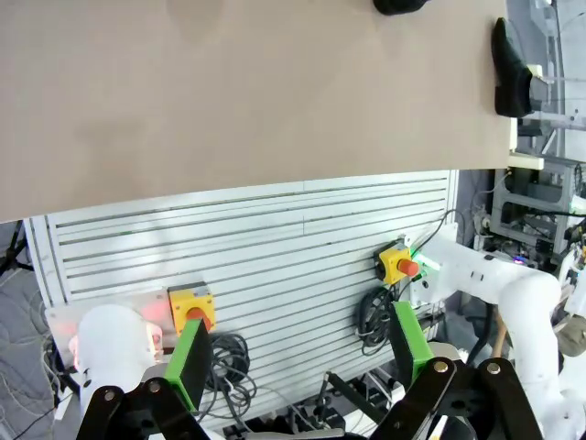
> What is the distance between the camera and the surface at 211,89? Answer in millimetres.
Approx. 397 mm
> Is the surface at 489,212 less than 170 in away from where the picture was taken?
Yes
